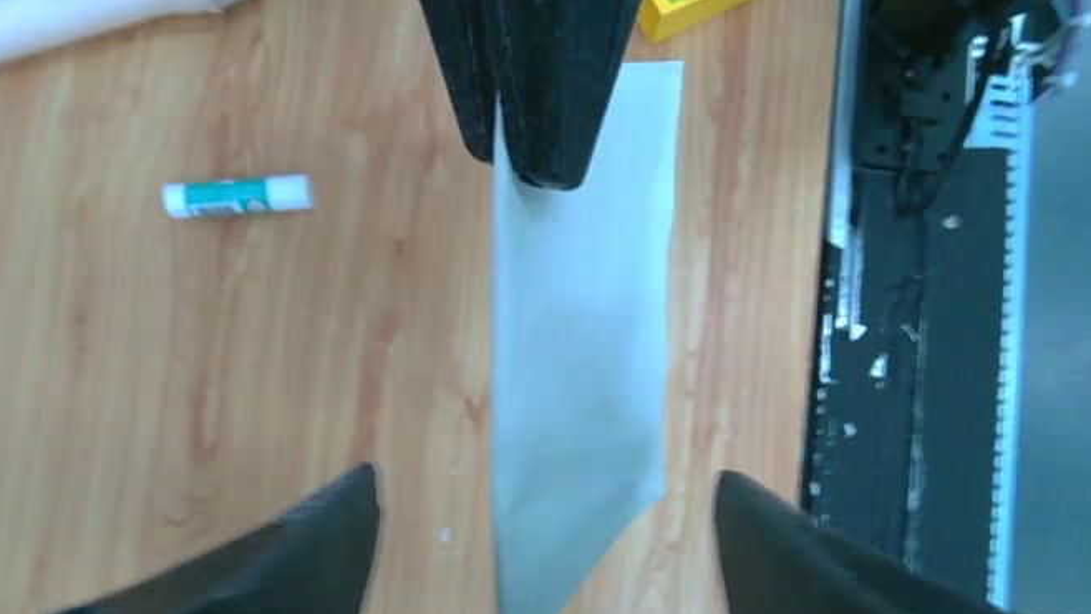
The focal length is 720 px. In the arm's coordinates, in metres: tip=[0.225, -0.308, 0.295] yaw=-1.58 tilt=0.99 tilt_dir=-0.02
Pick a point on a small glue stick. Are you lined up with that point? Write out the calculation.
Small glue stick: at (277, 194)
Where the gripper would land, going straight down: (545, 485)
Gap right in the picture ≈ -0.155 m
Gap up in the picture ≈ 0.162 m
Picture right, in the arm's axes = (cos(yaw), sin(yaw)) = (cos(-1.58), sin(-1.58)) = (-0.009, -1.000)
Picture up, in the arm's axes = (-sin(yaw), cos(yaw)) = (1.000, -0.009)
Move = gap right × picture right + gap up × picture up = -0.155 × (-0.009, -1.000) + 0.162 × (1.000, -0.009) = (0.163, 0.154) m
Goal = tip + move = (0.225, -0.308) + (0.163, 0.154) = (0.388, -0.154) m
Length of the move = √(0.163² + 0.154²) = 0.224 m
Lined up (within 0.02 m)? 0.224 ≥ 0.02, so no
